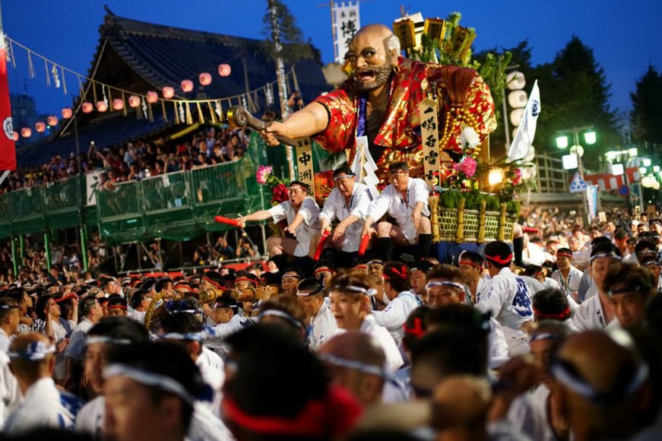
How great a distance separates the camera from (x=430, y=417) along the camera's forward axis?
2194mm

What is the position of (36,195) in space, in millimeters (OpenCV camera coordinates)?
(-9299, -781, 24424)

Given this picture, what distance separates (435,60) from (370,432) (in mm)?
11897

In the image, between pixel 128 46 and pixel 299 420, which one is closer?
pixel 299 420

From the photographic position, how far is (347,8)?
2883 centimetres

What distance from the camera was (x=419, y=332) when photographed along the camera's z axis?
427 centimetres

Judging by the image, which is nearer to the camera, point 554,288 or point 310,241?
point 554,288

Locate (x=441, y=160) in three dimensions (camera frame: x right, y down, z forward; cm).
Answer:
(146, -80, 1026)

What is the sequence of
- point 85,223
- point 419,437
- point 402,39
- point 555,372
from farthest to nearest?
point 85,223 → point 402,39 → point 555,372 → point 419,437

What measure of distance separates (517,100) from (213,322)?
62.6ft

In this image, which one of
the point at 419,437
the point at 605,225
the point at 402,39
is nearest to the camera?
the point at 419,437

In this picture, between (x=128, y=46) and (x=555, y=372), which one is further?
(x=128, y=46)

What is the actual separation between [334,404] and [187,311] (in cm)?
298

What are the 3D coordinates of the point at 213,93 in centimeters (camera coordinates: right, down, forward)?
(-383, -411, 2510)

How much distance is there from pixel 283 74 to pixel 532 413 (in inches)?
717

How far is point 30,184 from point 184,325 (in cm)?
2461

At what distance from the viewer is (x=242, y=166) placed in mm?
18903

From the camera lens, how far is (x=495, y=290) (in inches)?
236

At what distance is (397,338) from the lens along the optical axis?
6138mm

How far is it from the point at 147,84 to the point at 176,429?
24.1 metres

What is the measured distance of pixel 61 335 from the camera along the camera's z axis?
808cm

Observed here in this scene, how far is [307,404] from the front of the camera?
7.20 ft

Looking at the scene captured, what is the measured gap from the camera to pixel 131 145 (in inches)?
956
